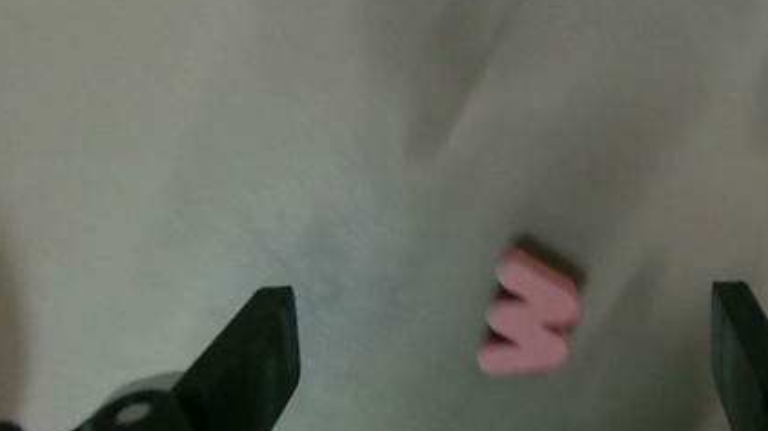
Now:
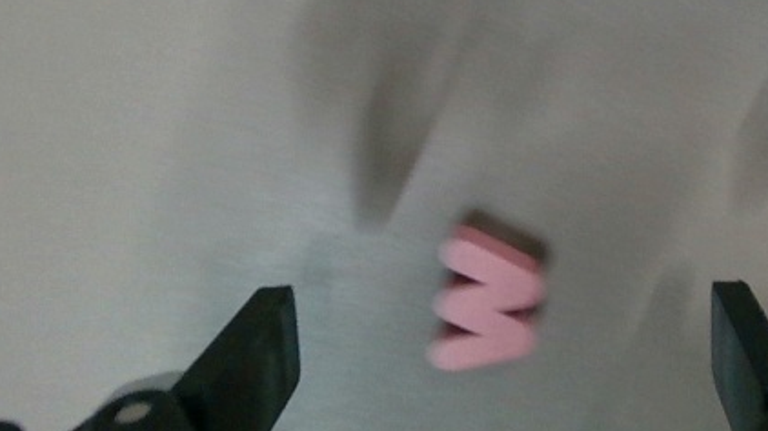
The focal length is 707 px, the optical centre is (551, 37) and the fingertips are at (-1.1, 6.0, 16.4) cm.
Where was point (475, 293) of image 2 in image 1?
[522, 310]
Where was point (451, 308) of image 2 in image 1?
[498, 319]
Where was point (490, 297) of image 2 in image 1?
[534, 314]
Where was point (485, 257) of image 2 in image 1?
[532, 279]
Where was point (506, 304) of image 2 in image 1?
[548, 320]
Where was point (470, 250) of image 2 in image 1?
[519, 271]
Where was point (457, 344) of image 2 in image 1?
[501, 352]
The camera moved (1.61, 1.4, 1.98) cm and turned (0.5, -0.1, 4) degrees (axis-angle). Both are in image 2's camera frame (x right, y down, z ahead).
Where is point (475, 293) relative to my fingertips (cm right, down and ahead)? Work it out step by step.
Match in image 1: (522, 310)
Lens distortion: small
Corrected for the turn = (522, 310) rotated by (-0.5, 0.1, -4) degrees = (543, 318)
Parallax in x = 543 − 475 = 68 px
Pixels from centre = 543 − 551 = -8 px
Depth = (focal length × move right − pixels from centre × move ahead) / parallax = (707 × 1.61 − (-8) × 1.98) / 68 = (1138.27 − (-15.84)) / 68 = 1154.11 / 68 = 17.0 cm
Right of the camera = (x − centre x) × depth / focal length = (475 − 551) × 17.0 / 707 = -1.8 cm
Down from the camera = (y − centre y) × depth / focal length = (293 − 37) × 17.0 / 707 = 6.2 cm
From the fingertips = (right, down, depth) − fingertips = (-1.8, 6.2, 17.0) − (-1.1, 6.0, 16.4) = (-0.7, 0.2, 0.6) cm
Between the fingers? maybe
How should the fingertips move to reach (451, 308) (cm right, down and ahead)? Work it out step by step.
Match in image 1: (498, 319)
Lens distortion: small
Corrected for the turn = (498, 319) rotated by (-0.5, 0.1, -4) degrees = (519, 329)
Parallax in x = 519 − 451 = 68 px
Pixels from centre = 519 − 551 = -32 px
Depth = (focal length × move right − pixels from centre × move ahead) / parallax = (707 × 1.61 − (-32) × 1.98) / 68 = (1138.27 − (-63.36)) / 68 = 1201.63 / 68 = 17.7 cm
Right of the camera = (x − centre x) × depth / focal length = (451 − 551) × 17.7 / 707 = -2.5 cm
Down from the camera = (y − centre y) × depth / focal length = (308 − 37) × 17.7 / 707 = 6.8 cm
From the fingertips = (right, down, depth) − fingertips = (-2.5, 6.8, 17.7) − (-1.1, 6.0, 16.4) = (-1.4, 0.8, 1.3) cm
Between the fingers? maybe
